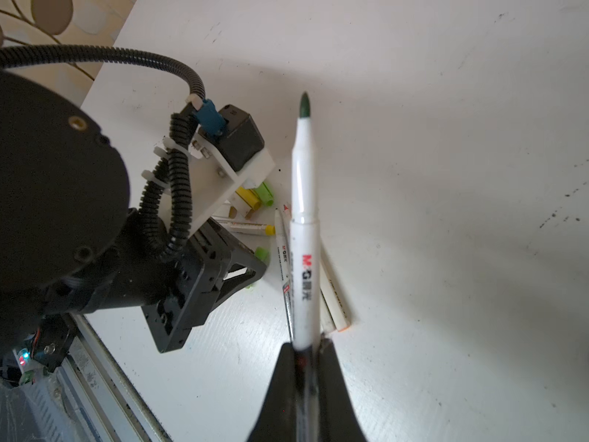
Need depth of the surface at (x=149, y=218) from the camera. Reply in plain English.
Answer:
Looks like 150 mm.
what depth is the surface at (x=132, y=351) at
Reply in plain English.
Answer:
Around 316 mm.
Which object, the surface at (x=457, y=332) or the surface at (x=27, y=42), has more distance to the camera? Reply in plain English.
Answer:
The surface at (x=27, y=42) is farther.
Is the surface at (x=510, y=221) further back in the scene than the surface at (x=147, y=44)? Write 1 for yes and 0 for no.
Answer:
0
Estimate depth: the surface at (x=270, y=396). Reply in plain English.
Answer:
The camera is 67 mm from the surface at (x=270, y=396).
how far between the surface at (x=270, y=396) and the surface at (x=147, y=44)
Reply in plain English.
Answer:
Approximately 612 mm.
